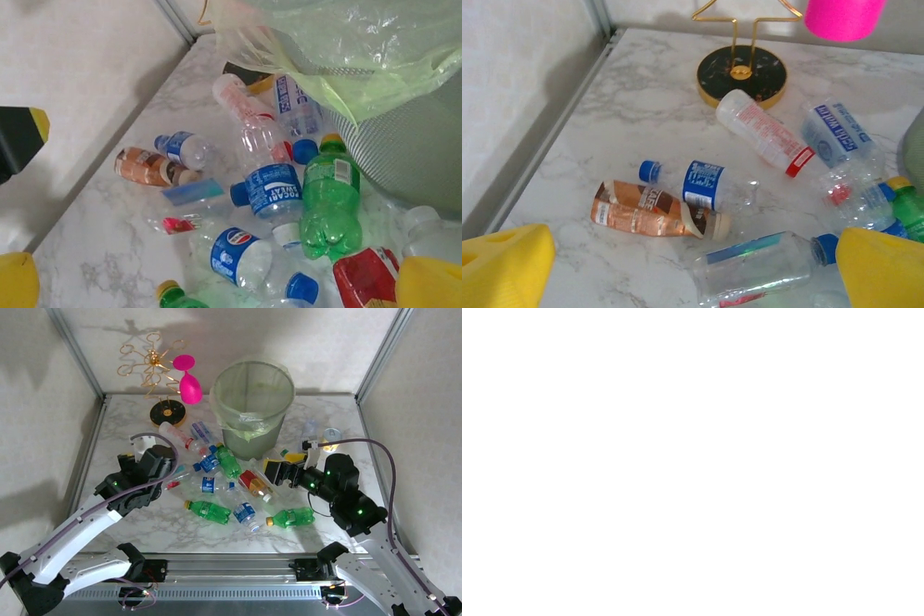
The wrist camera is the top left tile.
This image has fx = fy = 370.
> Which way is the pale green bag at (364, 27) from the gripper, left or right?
Right.
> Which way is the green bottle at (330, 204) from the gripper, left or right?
Right.
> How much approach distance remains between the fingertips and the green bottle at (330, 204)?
0.235 m.
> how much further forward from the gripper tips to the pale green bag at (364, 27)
0.115 m.
